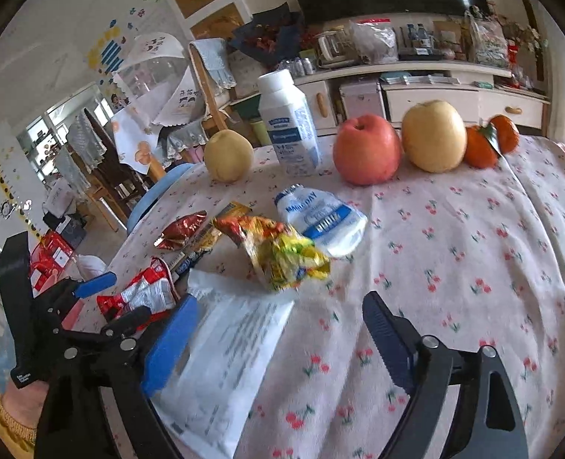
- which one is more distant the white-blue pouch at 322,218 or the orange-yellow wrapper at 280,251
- The white-blue pouch.
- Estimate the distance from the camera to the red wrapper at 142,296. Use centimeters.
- 19.4 centimetres.
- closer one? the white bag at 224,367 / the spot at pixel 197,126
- The white bag at 224,367.
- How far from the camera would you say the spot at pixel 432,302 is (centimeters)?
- 12.7 centimetres.
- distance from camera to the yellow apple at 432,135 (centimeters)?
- 18.2 centimetres.
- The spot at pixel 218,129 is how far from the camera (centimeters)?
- 131.4 centimetres.
